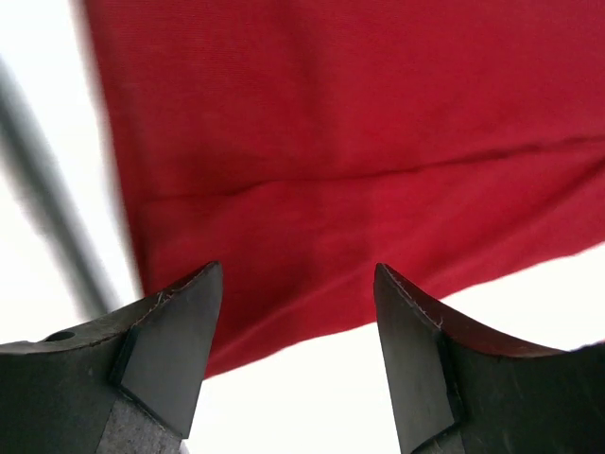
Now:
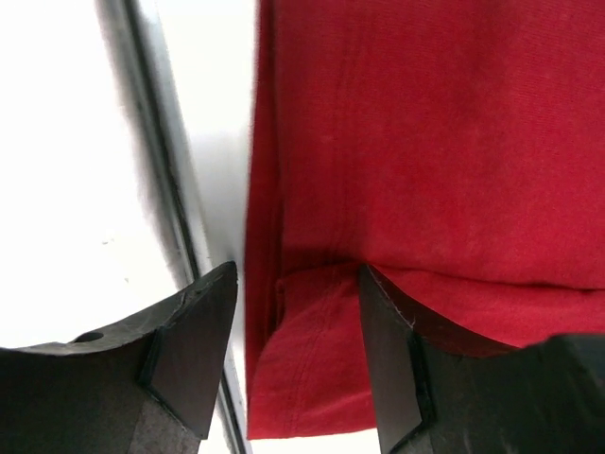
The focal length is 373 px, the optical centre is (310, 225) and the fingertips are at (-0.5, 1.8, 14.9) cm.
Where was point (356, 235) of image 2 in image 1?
[203, 154]
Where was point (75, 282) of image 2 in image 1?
out of view
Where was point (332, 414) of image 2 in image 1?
[240, 344]
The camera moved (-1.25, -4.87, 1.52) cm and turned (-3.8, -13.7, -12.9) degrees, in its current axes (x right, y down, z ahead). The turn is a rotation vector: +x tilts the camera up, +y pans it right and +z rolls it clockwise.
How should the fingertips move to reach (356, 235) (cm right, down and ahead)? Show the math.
Same point in image 1: (203, 154)
Lens distortion: small
With the camera's turn undone = (203, 154) rotated by (3.8, 13.7, 12.9) degrees = (314, 119)
Parallax in y = 119 - 235 = -116 px
Pixels from centre = 119 - 225 = -106 px
Depth = (focal length * move down - pixels from centre * move ahead) / parallax = (373 * (-4.87) - (-106) * 1.52) / (-116) = (-1816.51 - (-161.12)) / (-116) = -1655.39 / (-116) = 14.3 cm
Right of the camera = (x - centre x) * depth / focal length = (356 - 310) * 14.3 / 373 = 1.8 cm
Down from the camera = (y - centre y) * depth / focal length = (235 - 225) * 14.3 / 373 = 0.4 cm
Offset = (right, down, depth) - fingertips = (1.8, 0.4, 14.3) - (-0.5, 1.8, 14.9) = (2.3, -1.4, -0.6) cm
Between the fingers? maybe
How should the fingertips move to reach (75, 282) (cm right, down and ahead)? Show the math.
Same point in image 1: out of view, so can't triangulate
Estimated depth: about 13.8 cm
Right of the camera = (x - centre x) * depth / focal length = (75 - 310) * 13.8 / 373 = -8.7 cm
Down from the camera = (y - centre y) * depth / focal length = (282 - 225) * 13.8 / 373 = 2.1 cm
Offset = (right, down, depth) - fingertips = (-8.7, 2.1, 13.8) - (-0.5, 1.8, 14.9) = (-8.2, 0.3, -1.1) cm
Between the fingers? no
